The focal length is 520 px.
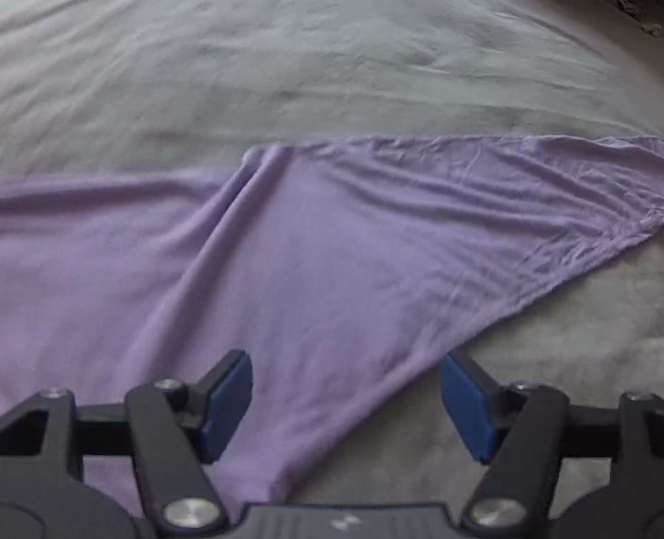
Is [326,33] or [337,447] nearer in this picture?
[337,447]

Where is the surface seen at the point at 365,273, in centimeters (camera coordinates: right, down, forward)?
(1.7, 0.2, 27.1)

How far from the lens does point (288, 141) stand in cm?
33.3

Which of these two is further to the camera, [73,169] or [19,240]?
[73,169]

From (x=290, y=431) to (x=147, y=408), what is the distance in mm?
125

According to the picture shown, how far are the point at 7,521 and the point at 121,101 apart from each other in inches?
12.92

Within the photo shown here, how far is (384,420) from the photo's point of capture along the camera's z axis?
8.70 inches

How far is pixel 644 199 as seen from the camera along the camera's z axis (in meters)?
0.372

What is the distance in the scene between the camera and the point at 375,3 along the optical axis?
1.696ft

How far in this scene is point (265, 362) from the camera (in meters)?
0.227

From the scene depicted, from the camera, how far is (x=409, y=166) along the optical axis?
0.338 metres

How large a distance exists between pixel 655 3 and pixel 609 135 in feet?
2.092

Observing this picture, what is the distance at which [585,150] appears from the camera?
0.398 meters

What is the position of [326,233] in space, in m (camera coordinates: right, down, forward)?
(-0.003, -0.020, 0.285)

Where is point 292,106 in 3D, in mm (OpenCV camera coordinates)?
(-28, -115, 359)

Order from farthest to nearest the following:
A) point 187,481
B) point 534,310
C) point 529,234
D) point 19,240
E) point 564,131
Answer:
1. point 564,131
2. point 529,234
3. point 534,310
4. point 19,240
5. point 187,481

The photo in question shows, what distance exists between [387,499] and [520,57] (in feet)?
1.544

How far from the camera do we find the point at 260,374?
0.732 ft

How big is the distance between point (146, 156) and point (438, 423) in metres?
0.222

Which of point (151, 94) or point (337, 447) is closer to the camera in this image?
point (337, 447)

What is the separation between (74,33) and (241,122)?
19.8cm

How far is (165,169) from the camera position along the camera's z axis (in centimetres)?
29.5

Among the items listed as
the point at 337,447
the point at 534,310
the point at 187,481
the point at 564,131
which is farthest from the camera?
the point at 564,131
